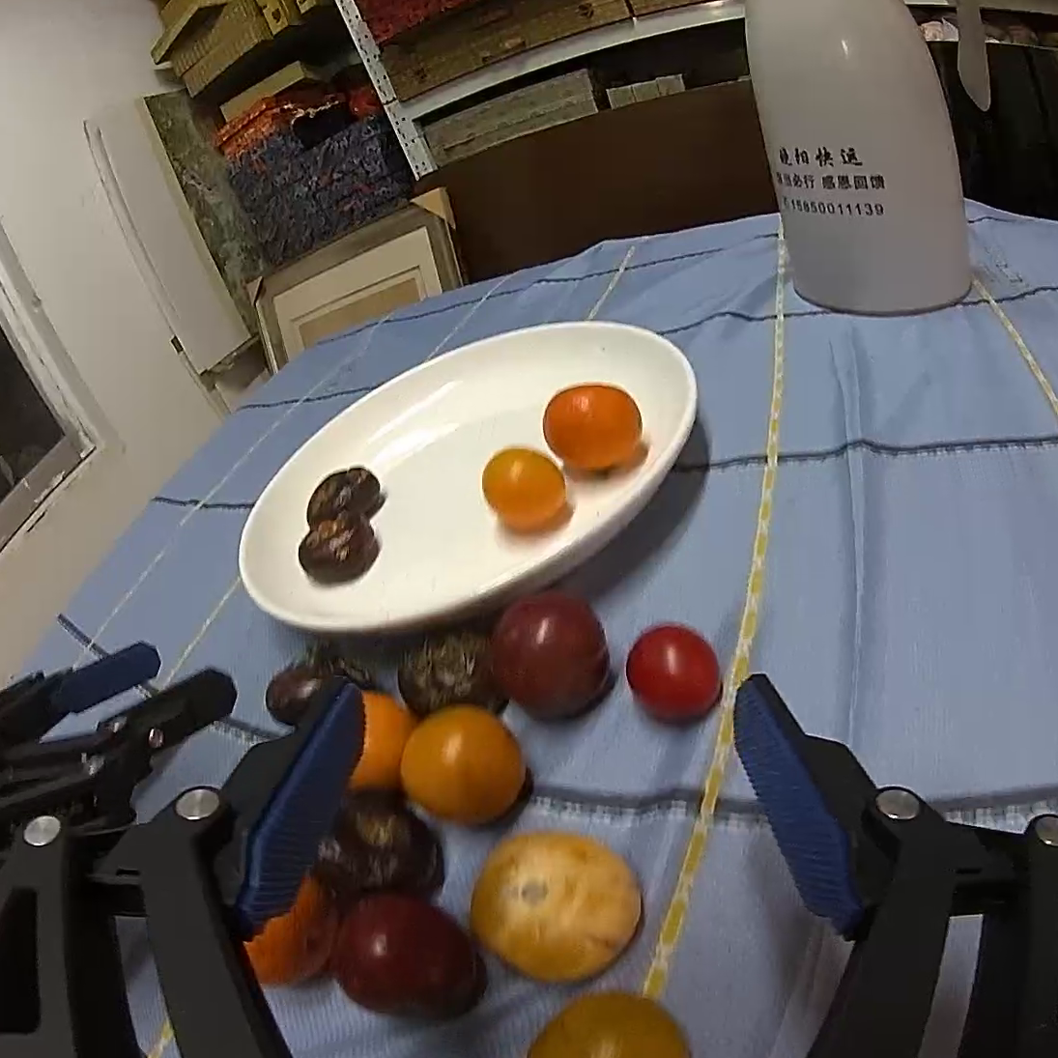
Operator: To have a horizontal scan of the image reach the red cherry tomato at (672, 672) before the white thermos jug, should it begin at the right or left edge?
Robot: left
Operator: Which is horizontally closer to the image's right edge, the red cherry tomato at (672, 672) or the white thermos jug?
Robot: the white thermos jug
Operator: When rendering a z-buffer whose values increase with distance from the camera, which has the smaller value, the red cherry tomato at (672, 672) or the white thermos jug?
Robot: the red cherry tomato
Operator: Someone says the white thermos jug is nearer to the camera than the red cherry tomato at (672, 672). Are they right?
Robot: no
